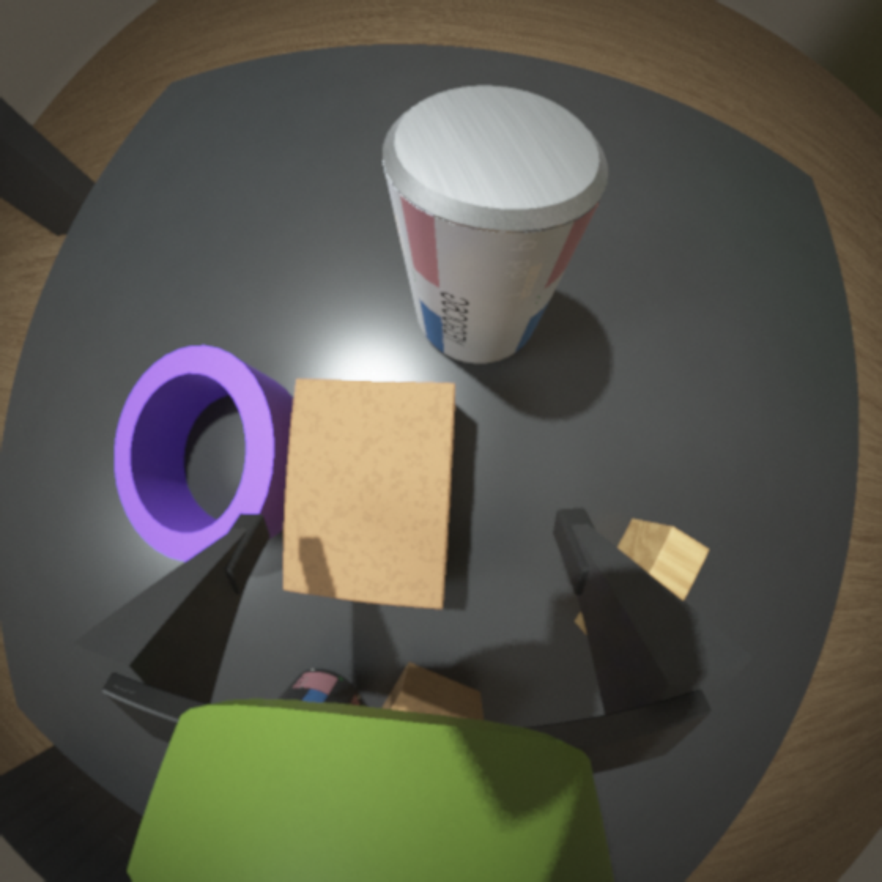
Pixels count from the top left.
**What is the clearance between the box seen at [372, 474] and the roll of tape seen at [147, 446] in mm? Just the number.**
4

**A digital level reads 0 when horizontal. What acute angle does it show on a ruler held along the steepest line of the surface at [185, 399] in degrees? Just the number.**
90

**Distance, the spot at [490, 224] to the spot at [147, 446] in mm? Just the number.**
199

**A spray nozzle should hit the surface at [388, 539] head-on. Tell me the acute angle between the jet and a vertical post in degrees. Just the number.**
0

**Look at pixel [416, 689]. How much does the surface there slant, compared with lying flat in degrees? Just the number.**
89

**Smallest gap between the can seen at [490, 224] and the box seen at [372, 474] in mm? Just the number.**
22

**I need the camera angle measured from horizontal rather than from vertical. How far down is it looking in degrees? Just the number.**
84

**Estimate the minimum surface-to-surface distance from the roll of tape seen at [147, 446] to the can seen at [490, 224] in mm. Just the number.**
78

